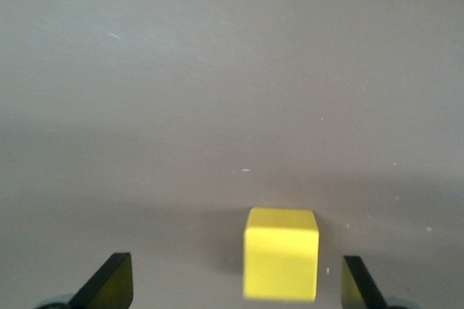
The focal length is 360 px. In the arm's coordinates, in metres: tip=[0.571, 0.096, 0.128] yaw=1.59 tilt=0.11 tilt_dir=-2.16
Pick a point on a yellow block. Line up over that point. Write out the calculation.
Yellow block: at (281, 239)
Going straight down, the gripper lands at: (262, 199)
Offset right in the picture ≈ 0.017 m
Offset up in the picture ≈ -0.017 m
Picture right, in the arm's axes = (cos(yaw), sin(yaw)) = (cos(1.59), sin(1.59)) = (-0.019, 1.000)
Picture up, in the arm's axes = (-sin(yaw), cos(yaw)) = (-1.000, -0.019)
Move = offset right × picture right + offset up × picture up = 0.017 × (-0.019, 1.000) + (-0.017) × (-1.000, -0.019) = (0.017, 0.017) m
Target = tip + move = (0.571, 0.096) + (0.017, 0.017) = (0.588, 0.113) m
Length of the move = √(0.017² + 0.017²) = 0.024 m
Lined up before moving (within 0.02 m)? 0.024 ≥ 0.02, so no
